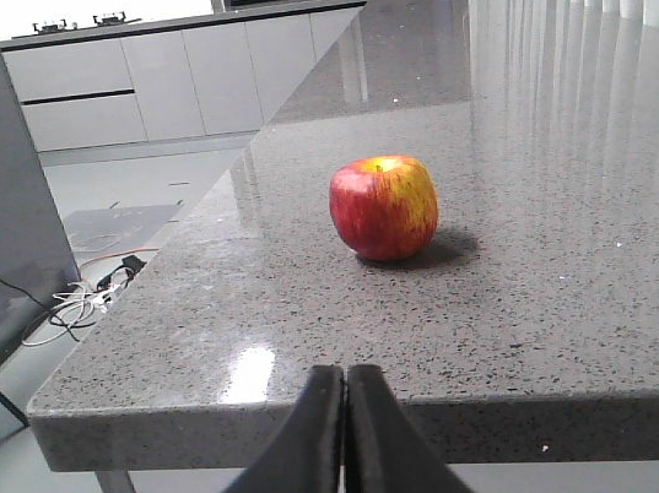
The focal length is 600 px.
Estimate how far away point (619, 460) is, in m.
0.273
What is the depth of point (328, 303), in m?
0.362
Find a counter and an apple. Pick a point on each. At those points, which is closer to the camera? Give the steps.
Counter: pixel (593, 315), depth ≈ 31.5 cm
Apple: pixel (384, 207), depth ≈ 36.8 cm
Comparison: 31.5 < 36.8
Closer to the camera: counter
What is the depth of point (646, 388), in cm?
26.3
